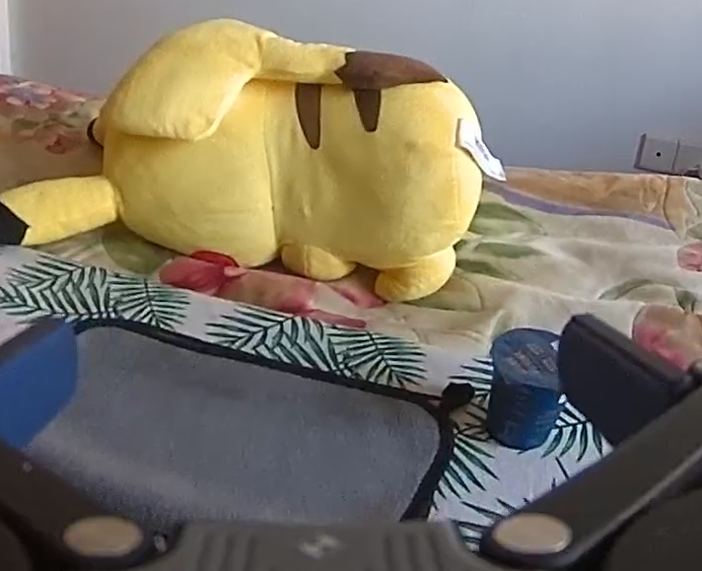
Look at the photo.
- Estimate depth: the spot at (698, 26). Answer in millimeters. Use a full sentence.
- The distance between the lens and the spot at (698, 26) is 1393 mm.
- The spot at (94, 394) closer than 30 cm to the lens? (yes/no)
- No
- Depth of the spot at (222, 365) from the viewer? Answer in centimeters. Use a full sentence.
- Measured from the camera, the spot at (222, 365) is 53.4 cm away.
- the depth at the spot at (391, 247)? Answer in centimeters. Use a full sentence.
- The spot at (391, 247) has a depth from the camera of 67.0 cm.
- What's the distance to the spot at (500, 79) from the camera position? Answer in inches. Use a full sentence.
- From where the picture was taken, the spot at (500, 79) is about 62.1 in away.
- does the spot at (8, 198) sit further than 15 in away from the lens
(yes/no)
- Yes
